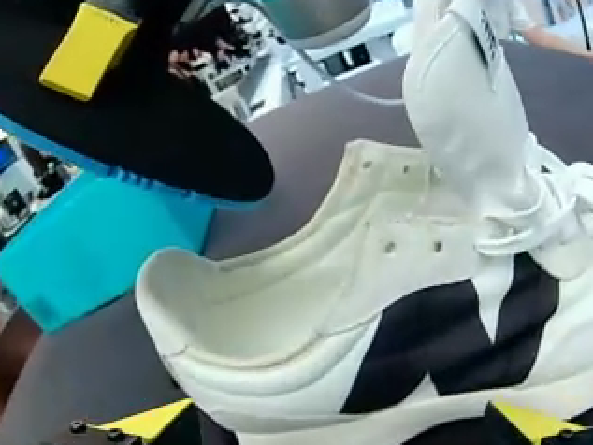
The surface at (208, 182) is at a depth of 13 cm.
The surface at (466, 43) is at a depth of 10 cm.
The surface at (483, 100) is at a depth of 11 cm.
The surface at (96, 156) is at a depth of 11 cm.
